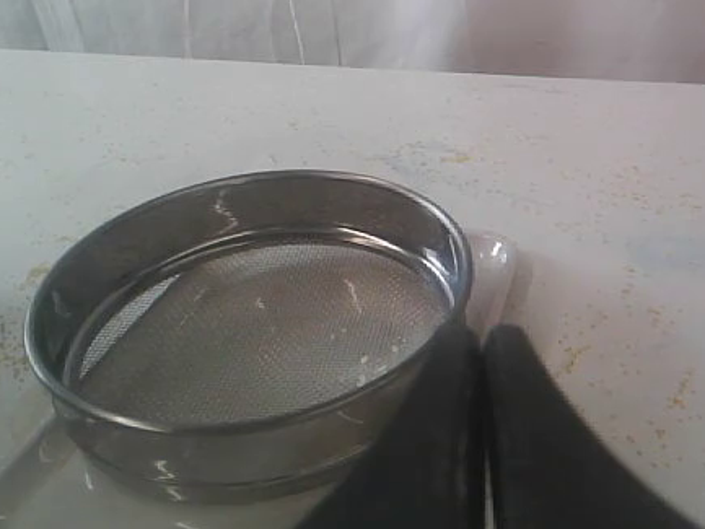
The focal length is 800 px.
[INFO] camera-to-sieve located at (241,443) distance: 30.6 cm
[INFO] sideways and up-down fingertip shift to the sieve located at (241,443): left by 8.5 cm, down by 12.8 cm
